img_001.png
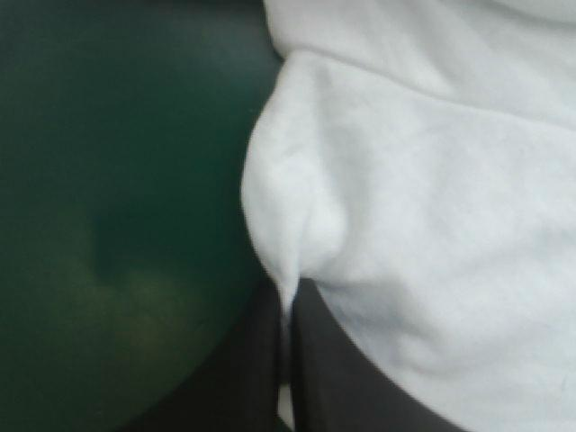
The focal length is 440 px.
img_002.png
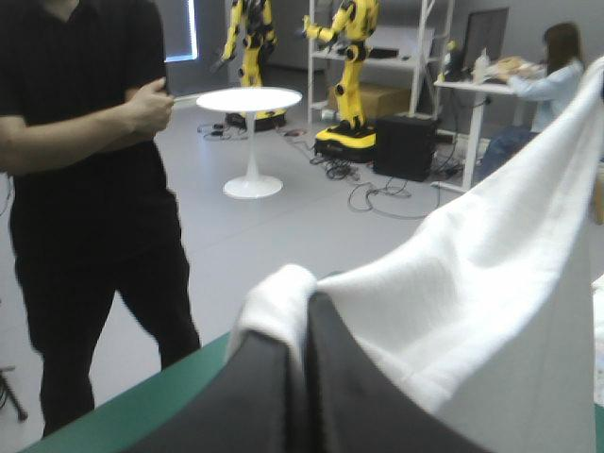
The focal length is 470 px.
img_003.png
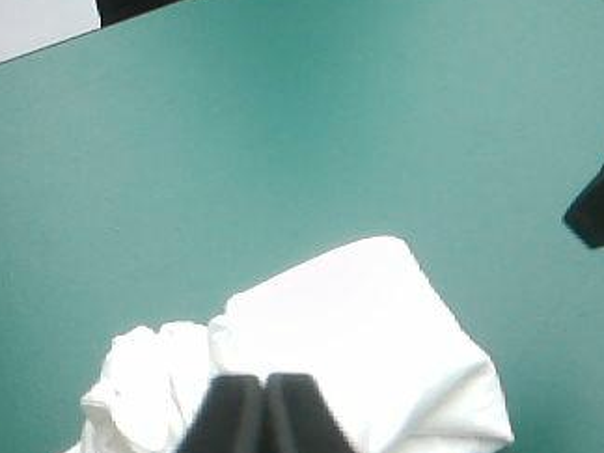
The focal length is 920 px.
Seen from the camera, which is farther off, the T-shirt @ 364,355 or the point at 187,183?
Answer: The point at 187,183
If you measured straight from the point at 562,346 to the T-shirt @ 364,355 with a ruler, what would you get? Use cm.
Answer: About 13.7 centimeters
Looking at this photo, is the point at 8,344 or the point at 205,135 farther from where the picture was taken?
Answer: The point at 205,135
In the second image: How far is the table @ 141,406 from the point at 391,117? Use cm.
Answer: About 303.9 centimeters
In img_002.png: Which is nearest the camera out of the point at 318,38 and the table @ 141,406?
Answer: The table @ 141,406
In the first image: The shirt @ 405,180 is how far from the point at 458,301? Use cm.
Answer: About 3.6 centimeters
